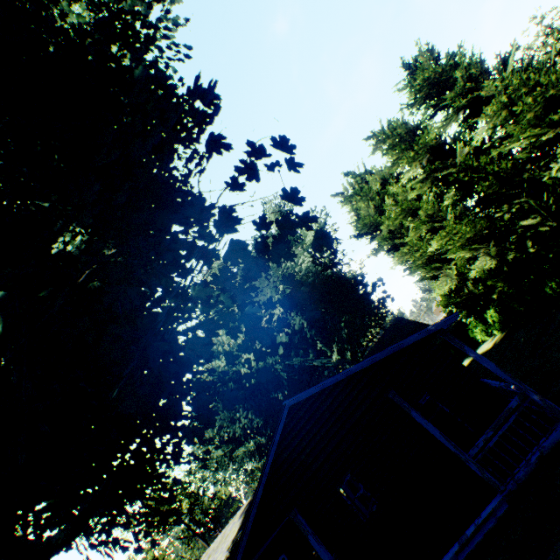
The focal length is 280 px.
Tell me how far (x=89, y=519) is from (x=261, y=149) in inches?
227

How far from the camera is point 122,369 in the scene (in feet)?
22.6

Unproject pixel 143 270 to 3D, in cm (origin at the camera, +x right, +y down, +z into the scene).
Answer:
(-228, -15, 469)

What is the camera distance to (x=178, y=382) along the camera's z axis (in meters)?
8.11

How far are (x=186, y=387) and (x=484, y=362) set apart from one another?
8.23 m

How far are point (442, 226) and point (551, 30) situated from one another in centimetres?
6095

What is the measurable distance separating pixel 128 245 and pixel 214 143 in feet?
7.65

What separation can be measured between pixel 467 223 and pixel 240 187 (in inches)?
768

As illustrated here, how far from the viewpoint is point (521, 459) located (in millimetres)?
7707

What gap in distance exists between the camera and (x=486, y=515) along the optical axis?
716 centimetres

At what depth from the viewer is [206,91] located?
165 inches

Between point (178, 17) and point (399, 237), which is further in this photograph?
point (399, 237)

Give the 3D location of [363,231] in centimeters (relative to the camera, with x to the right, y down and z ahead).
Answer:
(810, -471, 2714)

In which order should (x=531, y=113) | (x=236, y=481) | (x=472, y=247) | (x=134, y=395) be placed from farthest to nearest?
1. (x=236, y=481)
2. (x=472, y=247)
3. (x=531, y=113)
4. (x=134, y=395)

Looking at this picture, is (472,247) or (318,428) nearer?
(318,428)

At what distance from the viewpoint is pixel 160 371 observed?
4188 mm

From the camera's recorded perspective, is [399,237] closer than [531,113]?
No

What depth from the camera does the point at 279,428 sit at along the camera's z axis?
9.35 meters

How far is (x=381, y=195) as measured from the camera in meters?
35.5

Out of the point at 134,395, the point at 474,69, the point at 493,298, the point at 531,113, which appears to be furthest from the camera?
the point at 493,298

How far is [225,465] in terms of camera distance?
27547mm

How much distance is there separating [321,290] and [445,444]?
15.5 metres

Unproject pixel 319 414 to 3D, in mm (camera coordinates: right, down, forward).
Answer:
(1345, 4538, 9461)
